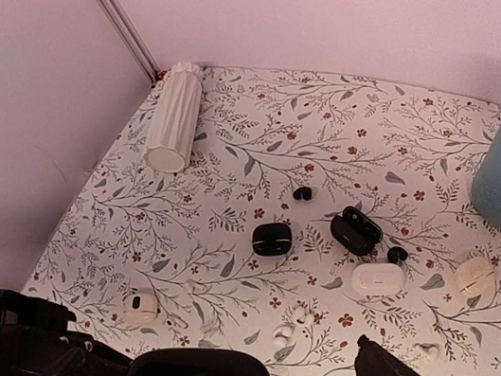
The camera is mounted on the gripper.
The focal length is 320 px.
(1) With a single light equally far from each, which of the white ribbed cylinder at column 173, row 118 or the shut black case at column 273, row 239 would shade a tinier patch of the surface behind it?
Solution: The shut black case.
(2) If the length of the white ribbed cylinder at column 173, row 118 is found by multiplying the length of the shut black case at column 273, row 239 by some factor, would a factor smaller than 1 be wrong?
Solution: Yes.
